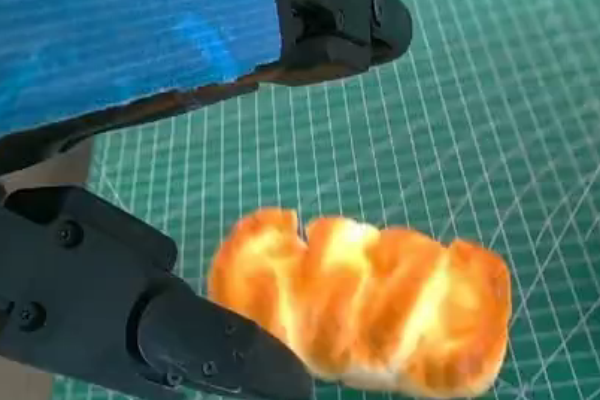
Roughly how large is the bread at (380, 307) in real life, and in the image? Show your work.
Real size: about 10.8 cm
Opposite edges: (207, 279), (507, 328)
Size in pixels = sqrt((507 - 207)^2 + (328 - 279)^2) = 304 px
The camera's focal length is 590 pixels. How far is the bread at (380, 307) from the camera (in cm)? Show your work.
Depth = focal length * real size / size in pixels = 590 * 10.8 / 304 = 21.0 cm
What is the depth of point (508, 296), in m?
0.205
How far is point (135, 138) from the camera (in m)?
0.335
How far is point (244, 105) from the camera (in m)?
0.331
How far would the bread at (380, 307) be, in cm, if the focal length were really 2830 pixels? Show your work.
Depth = focal length * real size / size in pixels = 2830 * 10.8 / 304 = 100.5 cm
